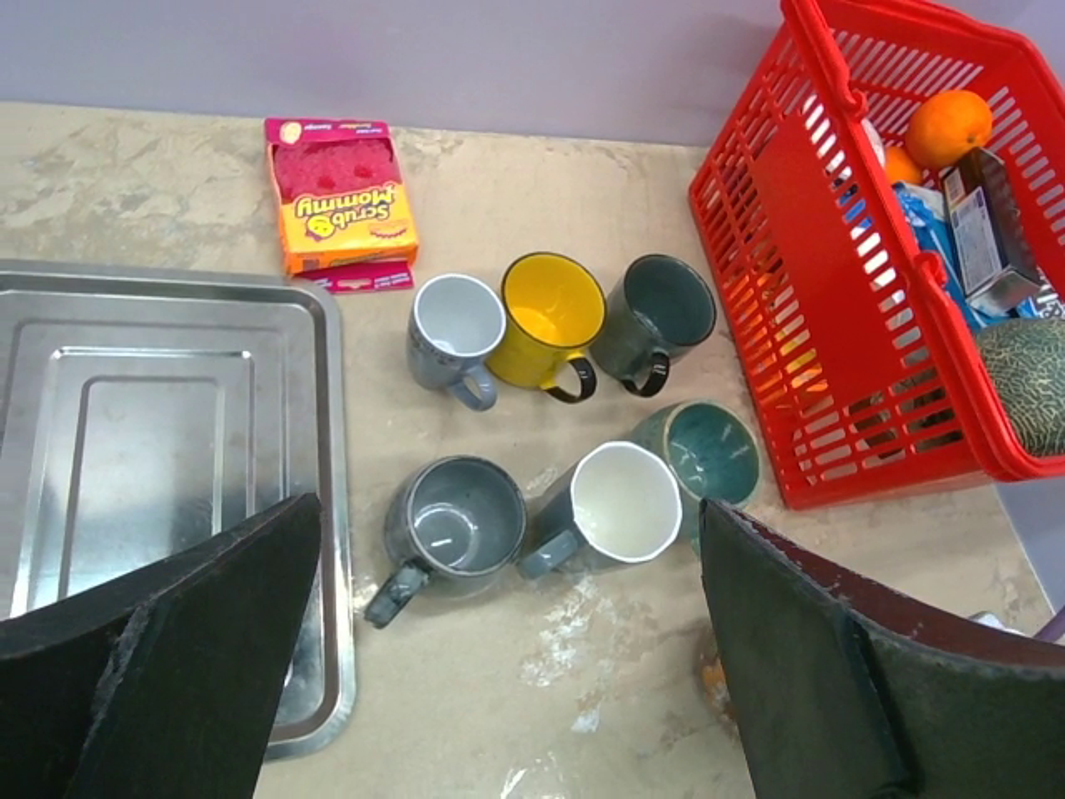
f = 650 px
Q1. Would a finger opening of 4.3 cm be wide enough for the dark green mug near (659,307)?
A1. No.

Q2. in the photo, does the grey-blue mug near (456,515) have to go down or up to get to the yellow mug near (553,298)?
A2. Up.

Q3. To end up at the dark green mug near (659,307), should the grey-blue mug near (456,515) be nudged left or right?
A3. Right.

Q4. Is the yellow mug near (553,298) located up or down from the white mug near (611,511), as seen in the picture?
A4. Up.

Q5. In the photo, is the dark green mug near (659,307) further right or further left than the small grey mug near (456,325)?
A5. Right.

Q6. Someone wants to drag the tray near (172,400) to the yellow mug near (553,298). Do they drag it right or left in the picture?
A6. Right.

